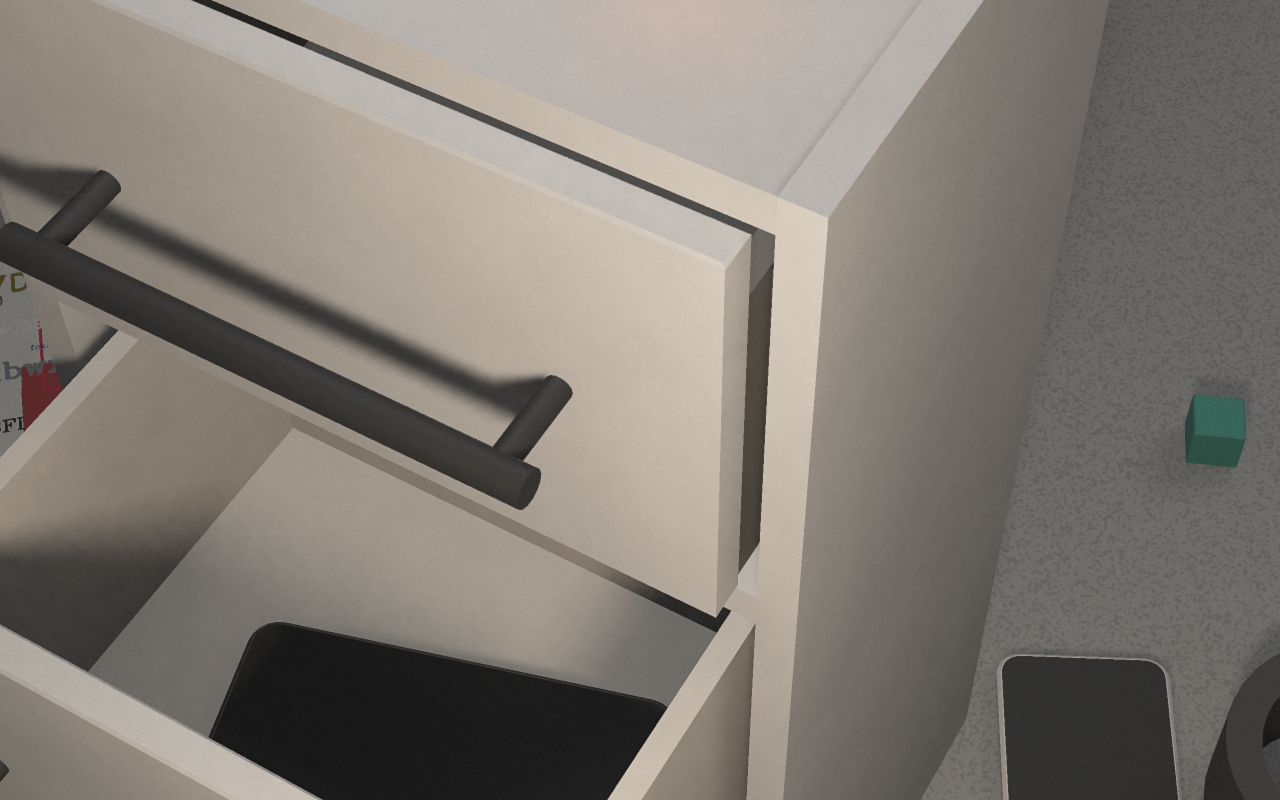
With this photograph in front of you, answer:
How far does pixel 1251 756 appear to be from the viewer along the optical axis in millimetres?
892

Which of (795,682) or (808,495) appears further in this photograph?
(795,682)

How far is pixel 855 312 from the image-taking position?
21.01 inches

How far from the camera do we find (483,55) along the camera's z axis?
0.515m

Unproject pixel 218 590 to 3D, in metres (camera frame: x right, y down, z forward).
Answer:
(-0.147, 0.066, 0.798)

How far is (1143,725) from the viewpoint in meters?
0.946

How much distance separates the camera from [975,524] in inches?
31.12

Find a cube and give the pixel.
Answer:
(1215, 431)

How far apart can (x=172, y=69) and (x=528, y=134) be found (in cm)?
17.8

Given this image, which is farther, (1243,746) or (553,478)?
(1243,746)

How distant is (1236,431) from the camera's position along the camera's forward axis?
1.020 meters

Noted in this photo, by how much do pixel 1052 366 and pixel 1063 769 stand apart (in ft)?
0.715

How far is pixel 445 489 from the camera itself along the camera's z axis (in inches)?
32.02

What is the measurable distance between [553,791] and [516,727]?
0.088 feet

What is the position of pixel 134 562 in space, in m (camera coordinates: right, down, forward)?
(-0.171, 0.055, 0.776)

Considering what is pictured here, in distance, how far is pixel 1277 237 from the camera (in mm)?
1121

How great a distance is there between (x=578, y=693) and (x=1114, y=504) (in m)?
0.355

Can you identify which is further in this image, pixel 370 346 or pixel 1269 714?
pixel 1269 714
